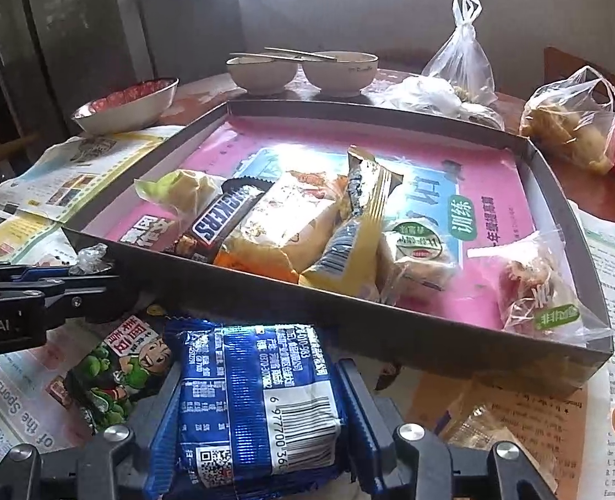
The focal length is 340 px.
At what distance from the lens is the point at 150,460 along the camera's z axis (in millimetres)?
62

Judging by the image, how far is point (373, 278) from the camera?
0.149 meters

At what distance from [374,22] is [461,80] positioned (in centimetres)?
89.2

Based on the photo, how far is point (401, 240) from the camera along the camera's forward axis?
0.508 ft

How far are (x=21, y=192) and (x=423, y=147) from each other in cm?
45.9

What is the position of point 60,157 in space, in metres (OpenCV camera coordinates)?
(-0.349, -0.144, 0.380)

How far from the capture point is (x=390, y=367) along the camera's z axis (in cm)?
14.4

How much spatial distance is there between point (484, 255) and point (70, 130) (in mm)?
1352

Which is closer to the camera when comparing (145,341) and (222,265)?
(145,341)

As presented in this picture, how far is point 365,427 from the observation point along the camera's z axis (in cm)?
8.0

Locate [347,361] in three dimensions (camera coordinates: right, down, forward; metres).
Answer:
(0.014, 0.038, 0.112)

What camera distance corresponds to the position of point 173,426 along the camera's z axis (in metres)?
0.080

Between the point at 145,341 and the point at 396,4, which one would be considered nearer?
the point at 145,341

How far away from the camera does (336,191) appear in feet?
0.630

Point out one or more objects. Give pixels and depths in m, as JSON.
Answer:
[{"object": "blue snack packet", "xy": [259, 407], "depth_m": 0.094}, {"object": "box", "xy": [325, 316], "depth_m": 0.136}, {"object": "green cartoon packet", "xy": [115, 374], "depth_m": 0.121}]

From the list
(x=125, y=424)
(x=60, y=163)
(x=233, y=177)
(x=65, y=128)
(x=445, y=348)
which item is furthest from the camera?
(x=65, y=128)

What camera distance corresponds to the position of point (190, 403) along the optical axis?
91mm

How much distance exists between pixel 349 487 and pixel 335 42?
1393mm
